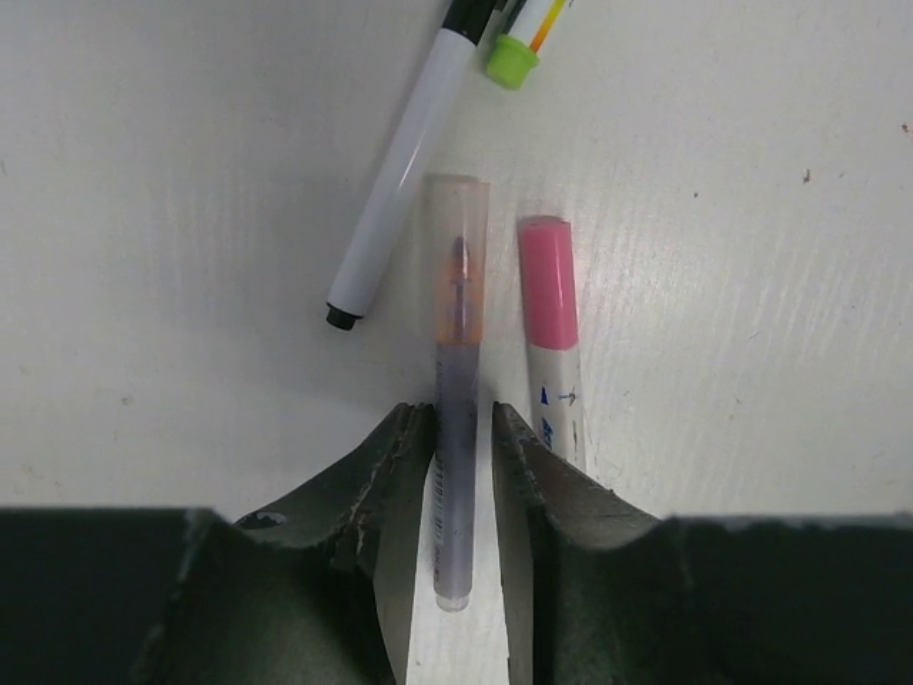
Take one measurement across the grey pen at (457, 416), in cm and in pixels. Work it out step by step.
Physical size ≈ 12.2 cm
Edges: (457, 177), (457, 610)
Size in pixels = 610 − 177 = 433 px
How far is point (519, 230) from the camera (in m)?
0.137
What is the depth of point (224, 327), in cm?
14.1
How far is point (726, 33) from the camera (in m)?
0.131
